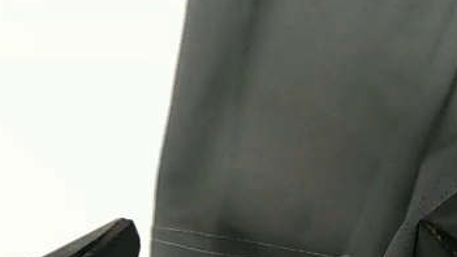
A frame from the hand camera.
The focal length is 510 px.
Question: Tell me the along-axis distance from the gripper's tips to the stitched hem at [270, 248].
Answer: approximately 2.2 cm

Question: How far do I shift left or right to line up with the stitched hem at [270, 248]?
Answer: 0.3 cm left

